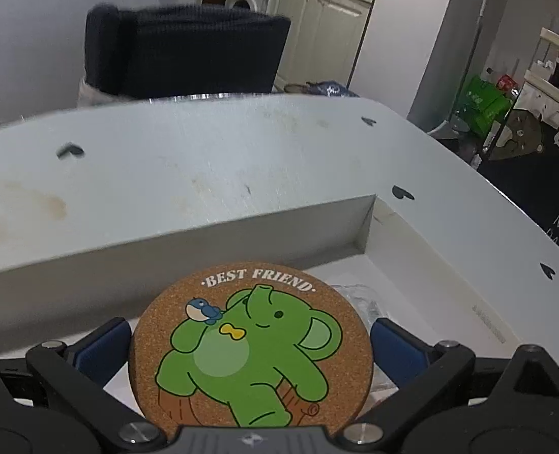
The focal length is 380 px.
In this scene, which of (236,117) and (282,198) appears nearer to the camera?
(282,198)

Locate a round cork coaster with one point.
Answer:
[252, 346]

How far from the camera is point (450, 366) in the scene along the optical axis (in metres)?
0.08

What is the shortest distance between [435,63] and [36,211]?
171.4cm

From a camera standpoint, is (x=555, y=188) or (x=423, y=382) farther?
(x=555, y=188)

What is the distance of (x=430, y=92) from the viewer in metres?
1.62

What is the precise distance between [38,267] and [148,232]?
11.1cm

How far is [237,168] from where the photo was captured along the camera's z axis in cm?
36.7

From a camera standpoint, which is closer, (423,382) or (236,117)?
(423,382)

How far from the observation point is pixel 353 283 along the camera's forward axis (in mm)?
278

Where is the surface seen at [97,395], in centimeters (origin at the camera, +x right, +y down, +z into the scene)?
(-3.7, 3.5, 6.7)

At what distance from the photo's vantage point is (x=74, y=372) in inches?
2.93

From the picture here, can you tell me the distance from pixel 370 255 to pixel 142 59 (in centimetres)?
46.6

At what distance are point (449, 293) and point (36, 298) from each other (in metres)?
0.26

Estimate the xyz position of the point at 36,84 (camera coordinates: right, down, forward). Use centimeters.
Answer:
(-63.0, -38.2, 80.0)

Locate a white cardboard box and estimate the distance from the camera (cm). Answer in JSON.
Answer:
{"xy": [150, 254], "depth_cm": 20.5}

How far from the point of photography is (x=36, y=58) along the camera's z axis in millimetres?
758

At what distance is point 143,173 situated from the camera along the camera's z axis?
1.067 ft

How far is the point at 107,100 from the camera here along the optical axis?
54.2 cm
